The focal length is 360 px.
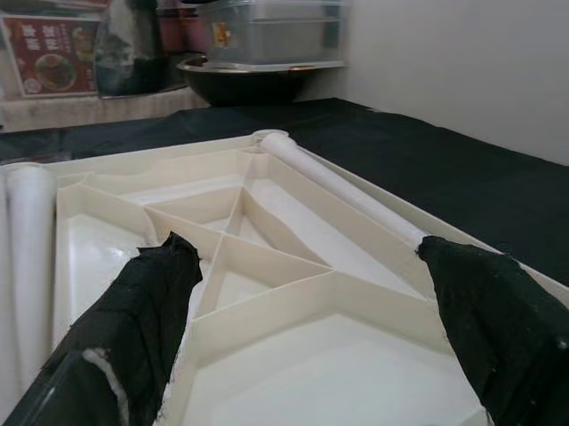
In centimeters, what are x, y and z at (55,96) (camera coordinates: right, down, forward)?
(-64.4, -32.3, 98.7)

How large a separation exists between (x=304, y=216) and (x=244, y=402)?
21.5 cm

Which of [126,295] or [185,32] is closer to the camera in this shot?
[126,295]

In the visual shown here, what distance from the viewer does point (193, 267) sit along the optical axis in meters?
0.10

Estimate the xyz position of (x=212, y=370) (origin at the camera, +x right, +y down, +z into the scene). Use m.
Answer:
(-0.046, 0.092, 0.214)

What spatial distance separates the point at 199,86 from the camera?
889 millimetres

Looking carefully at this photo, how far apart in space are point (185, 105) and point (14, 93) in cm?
44.3

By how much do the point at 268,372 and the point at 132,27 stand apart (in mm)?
1091

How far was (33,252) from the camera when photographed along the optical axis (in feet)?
0.86

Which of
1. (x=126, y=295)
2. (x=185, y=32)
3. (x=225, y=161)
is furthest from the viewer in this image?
(x=185, y=32)

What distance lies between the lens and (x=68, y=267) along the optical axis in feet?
0.94

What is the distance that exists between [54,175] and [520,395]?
463 mm

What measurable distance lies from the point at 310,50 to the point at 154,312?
0.89m

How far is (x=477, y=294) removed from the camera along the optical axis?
79 mm

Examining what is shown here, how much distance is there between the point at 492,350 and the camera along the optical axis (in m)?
0.07

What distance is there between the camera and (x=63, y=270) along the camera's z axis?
10.94 inches

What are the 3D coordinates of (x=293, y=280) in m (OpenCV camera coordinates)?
(0.002, 0.049, 0.274)

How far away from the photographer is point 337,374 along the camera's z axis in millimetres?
215

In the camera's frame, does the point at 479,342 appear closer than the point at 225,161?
Yes

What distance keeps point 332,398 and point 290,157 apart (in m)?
0.31

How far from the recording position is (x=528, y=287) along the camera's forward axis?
0.07m

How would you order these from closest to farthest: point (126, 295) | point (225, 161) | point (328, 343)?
point (126, 295)
point (328, 343)
point (225, 161)
